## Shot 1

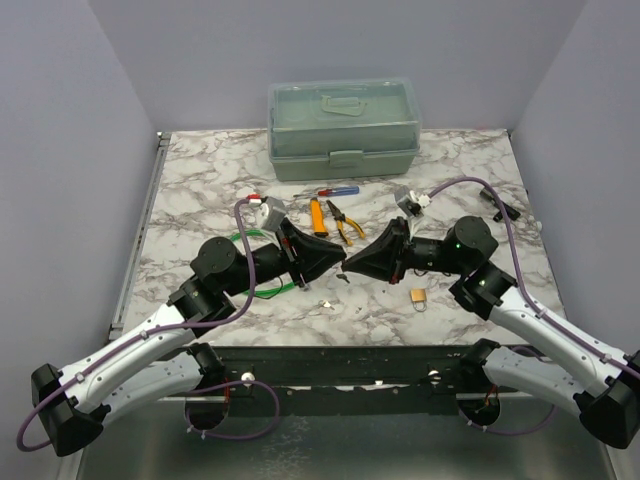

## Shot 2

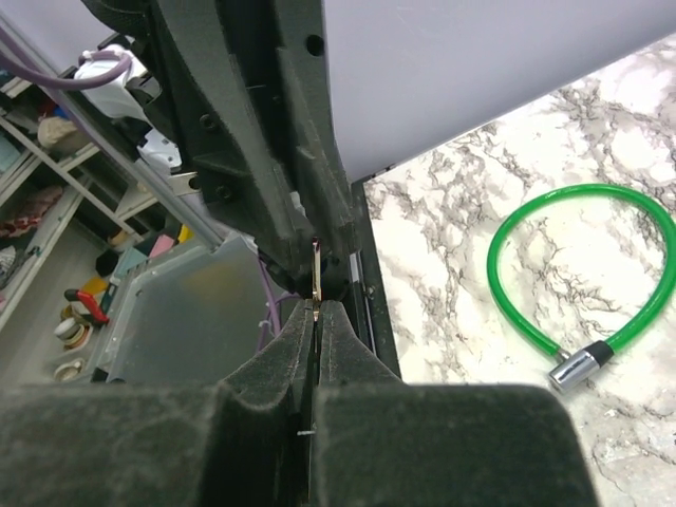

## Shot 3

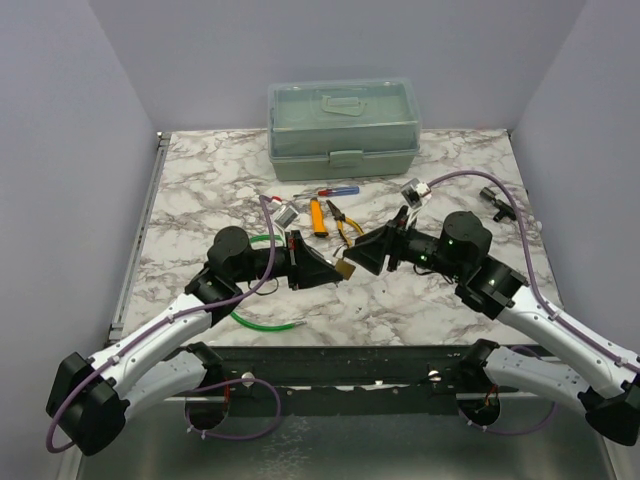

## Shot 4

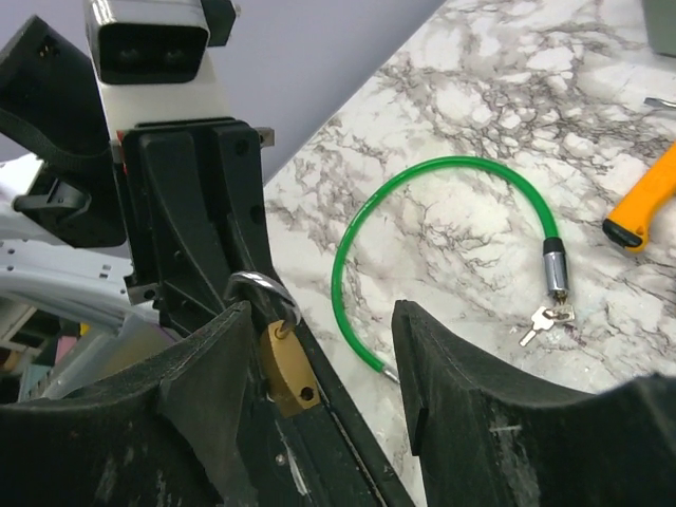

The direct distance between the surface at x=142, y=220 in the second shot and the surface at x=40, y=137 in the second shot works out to 712 mm.
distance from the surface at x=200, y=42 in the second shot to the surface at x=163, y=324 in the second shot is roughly 709 mm
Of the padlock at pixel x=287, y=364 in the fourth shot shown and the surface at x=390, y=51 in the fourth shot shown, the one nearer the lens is the padlock at pixel x=287, y=364 in the fourth shot shown.
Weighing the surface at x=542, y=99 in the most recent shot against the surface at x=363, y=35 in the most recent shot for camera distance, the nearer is the surface at x=542, y=99 in the most recent shot.
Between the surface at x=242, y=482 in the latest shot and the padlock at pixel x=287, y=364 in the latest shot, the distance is 390 mm.
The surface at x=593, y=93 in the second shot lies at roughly 603 mm from the camera.
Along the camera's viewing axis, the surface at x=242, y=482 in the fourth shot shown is 475 mm out.
